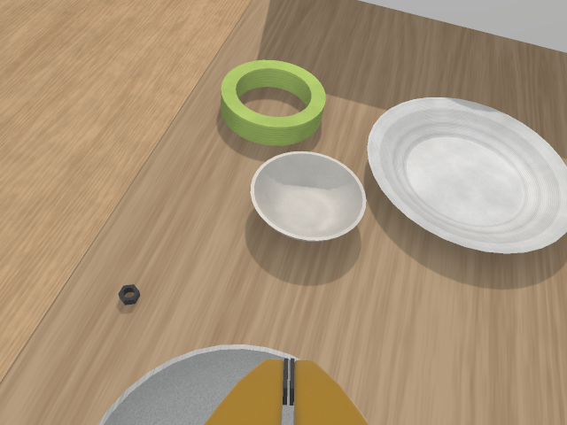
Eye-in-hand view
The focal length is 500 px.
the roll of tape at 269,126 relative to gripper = left by 0.022 meters, up by 0.043 meters, forward by 0.341 meters
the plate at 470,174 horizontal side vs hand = right
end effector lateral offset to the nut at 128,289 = left by 0.121 meters
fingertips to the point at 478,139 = right by 0.191 meters, up by 0.026 meters, forward by 0.394 meters
